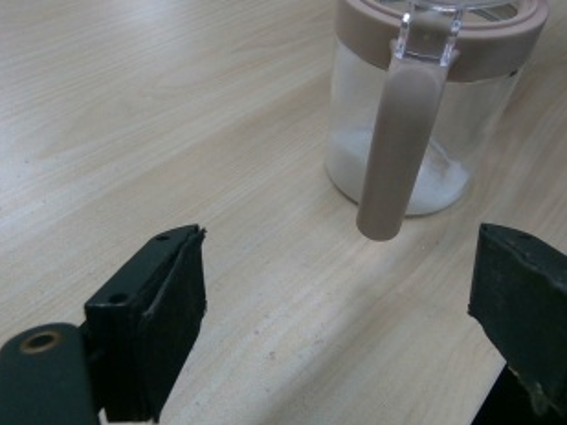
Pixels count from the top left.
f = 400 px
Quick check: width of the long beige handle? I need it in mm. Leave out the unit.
18
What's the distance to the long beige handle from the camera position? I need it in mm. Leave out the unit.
121
